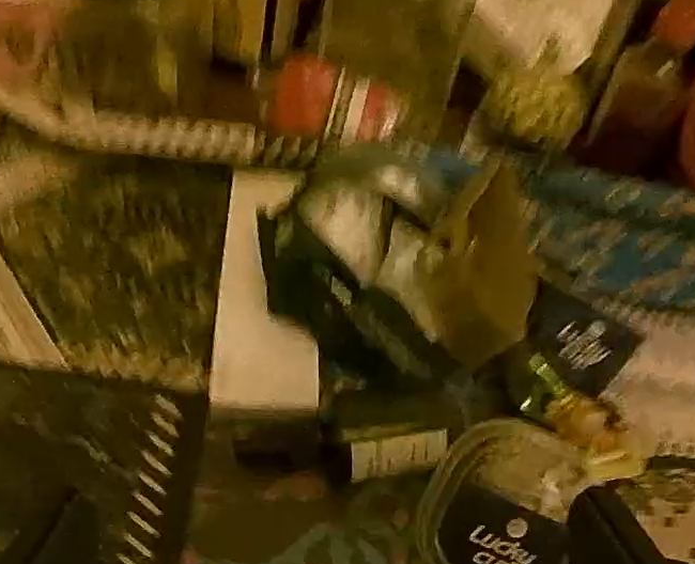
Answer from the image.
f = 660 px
Query: Can you tell how far the point at (x=36, y=355) is from the camera in centimeters?
Result: 30.4 centimetres
Query: Checking: how far is the point at (x=14, y=348) from the point at (x=191, y=298) in centimeters?
Result: 9.8 centimetres
Query: How far do you reckon the point at (x=36, y=355) is from the point at (x=692, y=421) in centimeters?
Result: 35.9 centimetres
Query: How far is the point at (x=692, y=421) from where the picture was taken in centimeters?
Result: 33.5 centimetres
Query: Depth order question: does the point at (x=202, y=110) come after the point at (x=68, y=387) going away from the camera?
Result: yes
Query: distance from camera to the point at (x=14, y=348) in centimeters?
Result: 30.3 centimetres
Query: 70 centimetres — is the point at (x=191, y=298) closer than that to the camera?
Result: yes
Query: Distance of the point at (x=207, y=243) from the lens in centimeters?
Result: 36.8 centimetres
